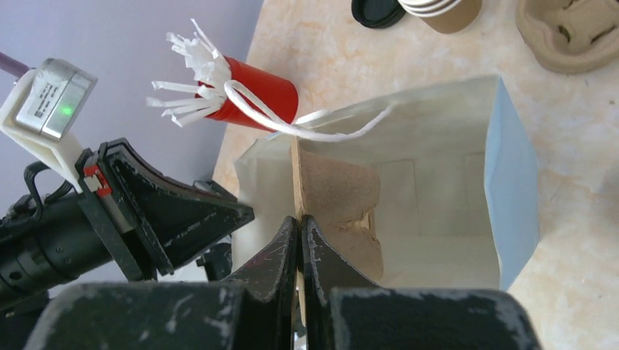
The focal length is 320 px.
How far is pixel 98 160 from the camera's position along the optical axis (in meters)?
0.192

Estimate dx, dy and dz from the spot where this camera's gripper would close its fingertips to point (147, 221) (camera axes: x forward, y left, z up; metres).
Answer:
(0.071, 0.110, -0.010)

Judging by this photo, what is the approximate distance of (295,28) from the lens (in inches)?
23.82

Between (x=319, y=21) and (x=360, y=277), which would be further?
(x=319, y=21)

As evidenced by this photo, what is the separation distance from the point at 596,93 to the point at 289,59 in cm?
46.5

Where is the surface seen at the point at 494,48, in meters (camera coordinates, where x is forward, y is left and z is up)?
(0.393, -0.232, 0.162)

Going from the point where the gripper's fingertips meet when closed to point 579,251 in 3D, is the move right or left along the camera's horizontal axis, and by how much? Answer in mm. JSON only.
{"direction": "right", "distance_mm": 293}

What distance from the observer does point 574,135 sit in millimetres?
341

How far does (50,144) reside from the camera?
0.171 m

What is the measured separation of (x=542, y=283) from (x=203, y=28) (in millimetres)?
718

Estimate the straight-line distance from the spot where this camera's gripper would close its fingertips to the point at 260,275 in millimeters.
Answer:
70

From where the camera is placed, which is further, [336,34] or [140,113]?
[140,113]

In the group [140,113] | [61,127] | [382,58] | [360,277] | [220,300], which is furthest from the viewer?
[140,113]

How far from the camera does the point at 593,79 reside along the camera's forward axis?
333 mm

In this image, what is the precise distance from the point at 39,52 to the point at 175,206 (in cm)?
46.6

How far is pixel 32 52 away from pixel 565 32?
0.715 meters

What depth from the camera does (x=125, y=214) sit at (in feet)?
0.666

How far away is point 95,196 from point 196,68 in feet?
0.898

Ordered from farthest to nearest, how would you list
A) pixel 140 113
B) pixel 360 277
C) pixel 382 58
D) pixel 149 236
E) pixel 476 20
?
pixel 140 113, pixel 382 58, pixel 476 20, pixel 149 236, pixel 360 277

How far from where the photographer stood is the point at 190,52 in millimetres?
420

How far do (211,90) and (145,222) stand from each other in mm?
277

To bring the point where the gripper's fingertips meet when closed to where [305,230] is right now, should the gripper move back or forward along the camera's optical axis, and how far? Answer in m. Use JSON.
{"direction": "back", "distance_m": 0.029}

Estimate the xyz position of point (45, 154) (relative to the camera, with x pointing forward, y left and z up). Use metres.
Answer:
(0.174, 0.147, 0.013)

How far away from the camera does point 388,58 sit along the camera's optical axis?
0.482 m

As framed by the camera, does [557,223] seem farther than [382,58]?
No

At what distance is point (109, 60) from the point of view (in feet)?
1.835

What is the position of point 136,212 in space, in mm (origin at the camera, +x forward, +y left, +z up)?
(215, 118, -24)
